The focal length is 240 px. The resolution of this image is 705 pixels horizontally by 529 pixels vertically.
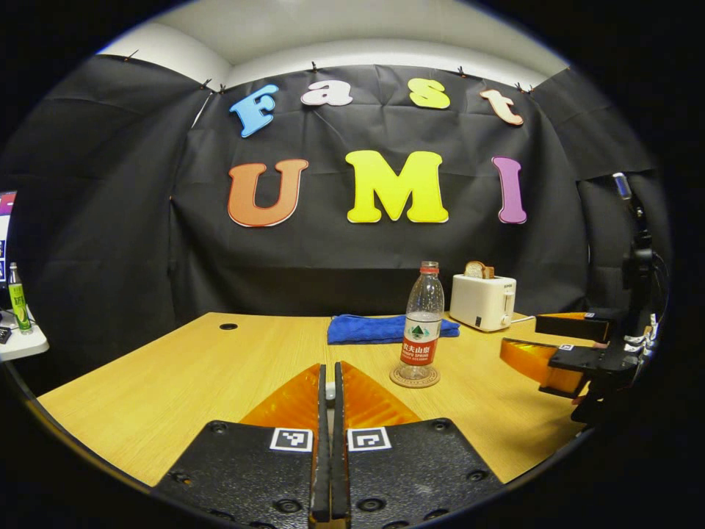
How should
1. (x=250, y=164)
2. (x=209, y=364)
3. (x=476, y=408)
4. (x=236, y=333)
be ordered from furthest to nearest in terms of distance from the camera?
(x=250, y=164)
(x=236, y=333)
(x=209, y=364)
(x=476, y=408)

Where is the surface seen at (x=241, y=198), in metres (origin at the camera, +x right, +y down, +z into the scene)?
(-0.361, -0.249, 0.676)

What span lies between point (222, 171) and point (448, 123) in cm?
87.2

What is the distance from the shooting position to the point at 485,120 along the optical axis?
2.136 ft

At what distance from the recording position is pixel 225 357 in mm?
351

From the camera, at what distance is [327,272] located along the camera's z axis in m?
0.656

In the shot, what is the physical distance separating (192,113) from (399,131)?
920 millimetres

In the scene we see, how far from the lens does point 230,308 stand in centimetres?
67.6

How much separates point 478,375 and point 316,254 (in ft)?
1.753

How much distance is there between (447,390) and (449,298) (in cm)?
45.4

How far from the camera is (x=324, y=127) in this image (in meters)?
0.691

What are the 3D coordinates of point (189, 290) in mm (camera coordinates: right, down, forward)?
(-568, 103, 661)

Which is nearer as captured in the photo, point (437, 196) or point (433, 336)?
point (433, 336)

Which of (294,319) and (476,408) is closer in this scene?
(476,408)

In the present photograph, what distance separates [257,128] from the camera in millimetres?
708

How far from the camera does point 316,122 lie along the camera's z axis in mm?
697

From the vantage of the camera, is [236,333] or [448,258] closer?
[236,333]

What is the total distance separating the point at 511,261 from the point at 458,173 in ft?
1.256

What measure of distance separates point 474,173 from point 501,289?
0.463 meters

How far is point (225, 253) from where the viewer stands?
0.655 meters

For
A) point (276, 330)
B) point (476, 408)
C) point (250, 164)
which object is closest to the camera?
point (476, 408)

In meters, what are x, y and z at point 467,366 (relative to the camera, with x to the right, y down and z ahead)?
(0.213, 0.207, 0.347)

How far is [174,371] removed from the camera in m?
0.258
